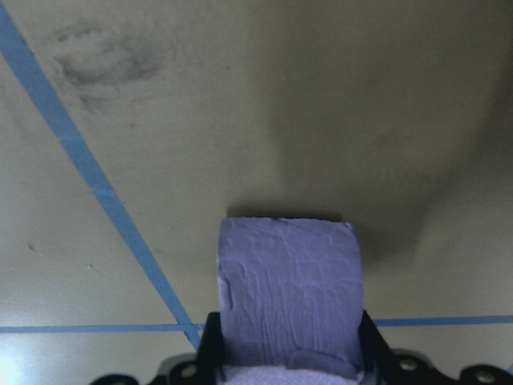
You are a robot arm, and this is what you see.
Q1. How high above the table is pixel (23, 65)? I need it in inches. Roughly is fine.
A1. 0 inches

